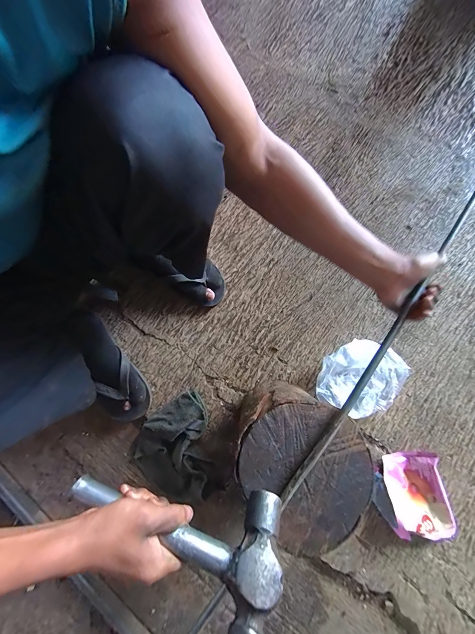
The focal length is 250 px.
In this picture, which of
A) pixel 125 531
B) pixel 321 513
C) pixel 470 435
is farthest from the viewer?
pixel 470 435

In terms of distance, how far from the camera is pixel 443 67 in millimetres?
766

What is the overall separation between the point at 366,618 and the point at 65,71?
0.89m

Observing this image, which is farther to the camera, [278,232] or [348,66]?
[348,66]

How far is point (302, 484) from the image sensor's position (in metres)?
0.35

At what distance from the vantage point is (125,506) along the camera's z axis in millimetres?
263

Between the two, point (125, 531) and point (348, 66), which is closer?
point (125, 531)

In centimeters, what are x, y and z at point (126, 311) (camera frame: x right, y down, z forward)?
(-26.2, -1.4, 59.5)

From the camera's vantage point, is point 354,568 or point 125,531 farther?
point 354,568

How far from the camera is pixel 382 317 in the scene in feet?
1.99

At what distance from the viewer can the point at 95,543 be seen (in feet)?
0.78

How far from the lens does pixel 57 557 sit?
0.23 m

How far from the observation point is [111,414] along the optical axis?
1.794 ft

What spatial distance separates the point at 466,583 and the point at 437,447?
0.814ft

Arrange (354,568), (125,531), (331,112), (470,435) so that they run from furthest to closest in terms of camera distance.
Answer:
(331,112) → (470,435) → (354,568) → (125,531)

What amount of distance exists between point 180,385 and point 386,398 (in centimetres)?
45.5

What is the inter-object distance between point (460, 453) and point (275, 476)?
0.47m

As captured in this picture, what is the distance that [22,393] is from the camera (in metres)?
0.31

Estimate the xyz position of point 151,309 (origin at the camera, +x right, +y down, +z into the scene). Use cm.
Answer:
(-20.3, -1.8, 59.6)

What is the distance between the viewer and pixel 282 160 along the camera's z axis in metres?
0.31

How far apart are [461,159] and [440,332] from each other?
50.1cm

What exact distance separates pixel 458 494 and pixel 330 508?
391 millimetres

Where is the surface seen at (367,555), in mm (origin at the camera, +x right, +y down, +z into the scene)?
(259, 473, 503)
